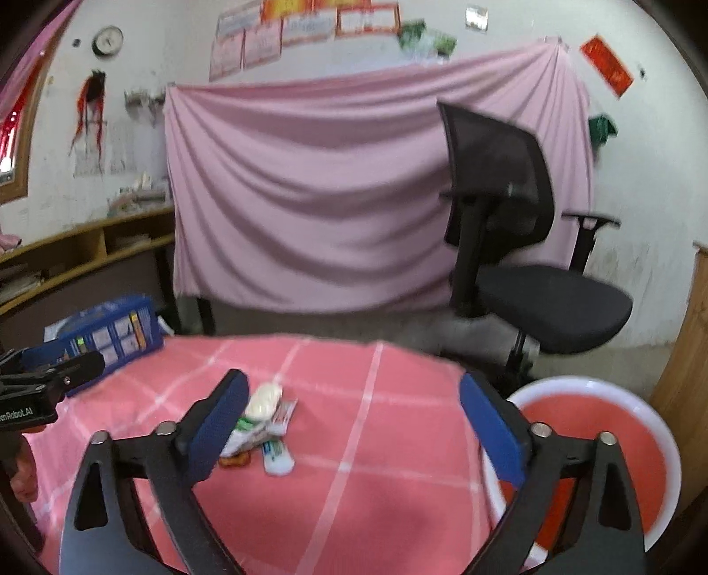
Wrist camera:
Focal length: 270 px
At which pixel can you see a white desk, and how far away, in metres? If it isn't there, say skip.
skip
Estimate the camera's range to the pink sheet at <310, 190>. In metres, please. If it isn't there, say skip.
0.956 m
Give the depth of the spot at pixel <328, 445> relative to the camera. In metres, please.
0.203 m
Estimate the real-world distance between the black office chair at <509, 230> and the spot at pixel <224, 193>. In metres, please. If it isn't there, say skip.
1.085 m
